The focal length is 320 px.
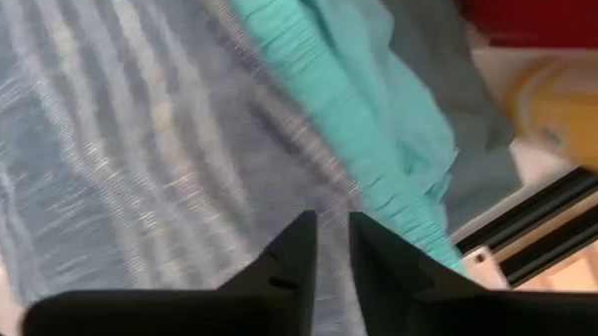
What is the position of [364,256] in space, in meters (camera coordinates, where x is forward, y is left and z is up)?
(0.085, -0.017, -0.023)

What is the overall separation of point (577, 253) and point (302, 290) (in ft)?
1.234

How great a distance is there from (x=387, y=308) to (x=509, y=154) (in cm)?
26.1

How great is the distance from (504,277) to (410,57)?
0.773 feet

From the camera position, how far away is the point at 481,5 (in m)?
0.222

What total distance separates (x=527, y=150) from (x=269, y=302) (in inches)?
12.96

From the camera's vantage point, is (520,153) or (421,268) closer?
(421,268)

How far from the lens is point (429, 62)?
23.6cm

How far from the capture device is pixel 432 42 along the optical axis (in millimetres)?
234

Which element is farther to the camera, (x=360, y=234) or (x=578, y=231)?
(x=578, y=231)

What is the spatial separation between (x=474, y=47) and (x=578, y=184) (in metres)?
0.168

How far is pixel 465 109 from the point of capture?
0.247 metres

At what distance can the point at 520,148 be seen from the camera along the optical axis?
11.19 inches

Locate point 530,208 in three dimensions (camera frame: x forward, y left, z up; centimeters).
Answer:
(29.8, -21.6, -3.8)

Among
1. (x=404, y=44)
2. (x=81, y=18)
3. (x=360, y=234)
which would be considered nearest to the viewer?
(x=360, y=234)

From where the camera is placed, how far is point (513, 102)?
259mm

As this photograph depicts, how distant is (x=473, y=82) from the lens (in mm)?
248

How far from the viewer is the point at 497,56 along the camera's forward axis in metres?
0.257

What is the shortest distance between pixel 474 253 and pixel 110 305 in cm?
33.1

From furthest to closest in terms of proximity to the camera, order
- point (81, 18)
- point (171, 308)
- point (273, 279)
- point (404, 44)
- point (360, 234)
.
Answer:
point (404, 44) > point (81, 18) > point (360, 234) > point (273, 279) > point (171, 308)

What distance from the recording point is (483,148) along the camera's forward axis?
25.9 cm

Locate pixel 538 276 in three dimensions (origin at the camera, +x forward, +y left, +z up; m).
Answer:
(0.315, -0.237, -0.107)

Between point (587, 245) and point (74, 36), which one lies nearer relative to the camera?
point (74, 36)
